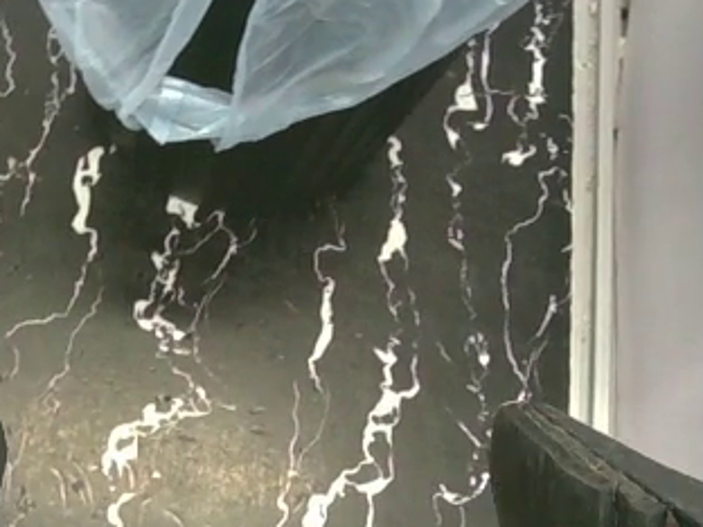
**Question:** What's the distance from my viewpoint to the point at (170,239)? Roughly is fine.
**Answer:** 0.49 m

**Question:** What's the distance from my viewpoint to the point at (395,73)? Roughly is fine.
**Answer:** 0.28 m

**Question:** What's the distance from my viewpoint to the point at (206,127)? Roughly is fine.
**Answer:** 0.30 m

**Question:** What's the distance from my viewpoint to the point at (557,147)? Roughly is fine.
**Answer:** 0.57 m

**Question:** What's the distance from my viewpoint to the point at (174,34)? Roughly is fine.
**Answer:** 0.26 m

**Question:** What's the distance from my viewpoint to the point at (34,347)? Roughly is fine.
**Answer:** 0.45 m

